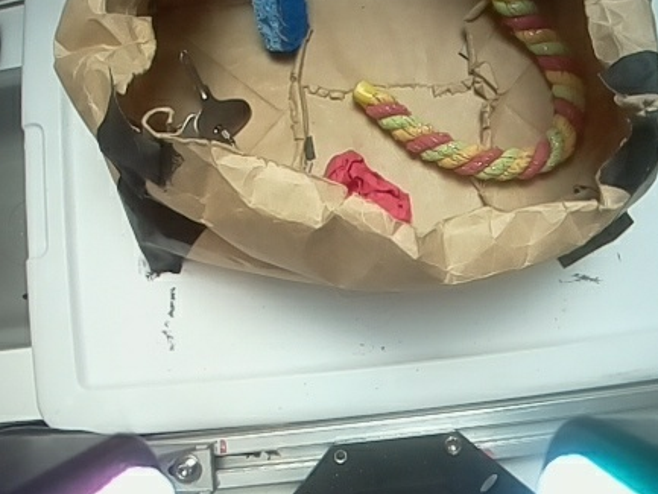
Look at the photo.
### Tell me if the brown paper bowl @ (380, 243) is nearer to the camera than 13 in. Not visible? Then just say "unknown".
yes

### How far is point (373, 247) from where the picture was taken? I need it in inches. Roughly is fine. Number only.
7

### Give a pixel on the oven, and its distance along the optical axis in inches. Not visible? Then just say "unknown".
unknown

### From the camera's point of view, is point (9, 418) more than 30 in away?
no

